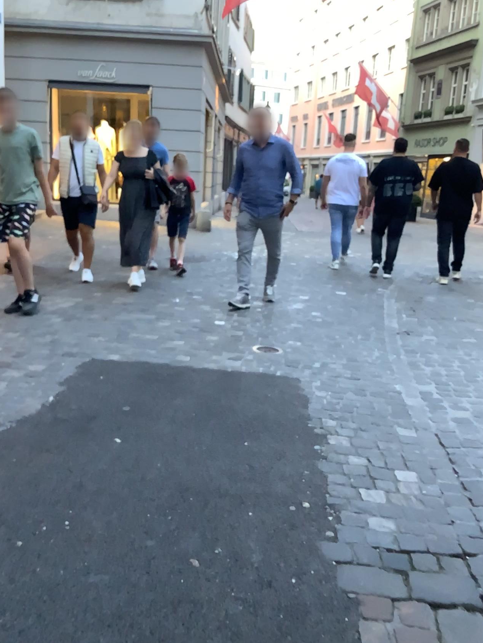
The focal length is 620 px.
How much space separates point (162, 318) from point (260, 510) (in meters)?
2.83

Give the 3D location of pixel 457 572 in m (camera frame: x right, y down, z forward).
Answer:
(0.68, 0.79, 1.94)

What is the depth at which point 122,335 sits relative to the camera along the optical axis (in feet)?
14.1

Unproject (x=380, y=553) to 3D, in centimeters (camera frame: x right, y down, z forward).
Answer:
(45, 76, 201)

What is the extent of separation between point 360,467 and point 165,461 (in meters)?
0.82

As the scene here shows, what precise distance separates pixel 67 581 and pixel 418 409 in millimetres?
2171

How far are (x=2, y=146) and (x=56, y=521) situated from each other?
11.8 ft

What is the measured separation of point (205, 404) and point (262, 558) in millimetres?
1301

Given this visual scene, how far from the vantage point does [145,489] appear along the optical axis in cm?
226

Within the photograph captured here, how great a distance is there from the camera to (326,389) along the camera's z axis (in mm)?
3522

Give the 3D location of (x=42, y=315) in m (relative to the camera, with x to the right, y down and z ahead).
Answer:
(-1.54, -0.05, 4.74)

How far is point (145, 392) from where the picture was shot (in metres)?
3.26

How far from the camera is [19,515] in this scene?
204 centimetres

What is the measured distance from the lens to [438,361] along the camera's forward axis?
4253mm

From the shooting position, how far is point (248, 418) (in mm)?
3018

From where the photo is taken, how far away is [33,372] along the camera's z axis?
346cm

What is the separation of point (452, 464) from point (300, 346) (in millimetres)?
1762

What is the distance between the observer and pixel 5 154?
4714 mm
